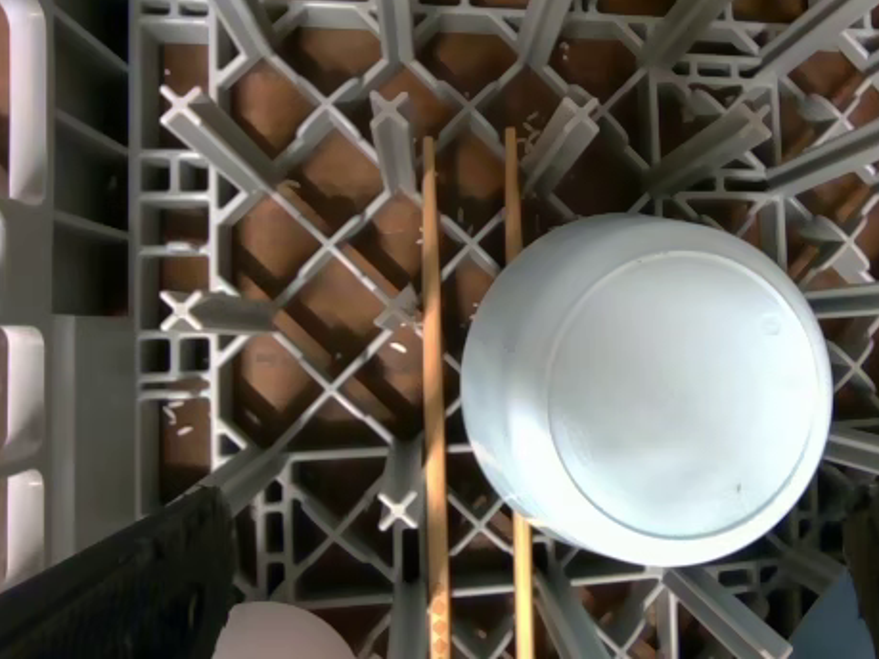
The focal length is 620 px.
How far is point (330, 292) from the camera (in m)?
0.250
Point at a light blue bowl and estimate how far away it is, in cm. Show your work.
Position in the image: (648, 386)
Edge pixels: (613, 557), (680, 223)
Apparent span = sqrt((680 - 613)**2 + (557 - 223)**2) = 341 px
Physical span ~ 9.6 cm
Depth = focal length * physical span / apparent span = 620 * 9.6 / 341 = 17.5 cm
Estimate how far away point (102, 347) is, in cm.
20.4
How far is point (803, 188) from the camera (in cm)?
25.5
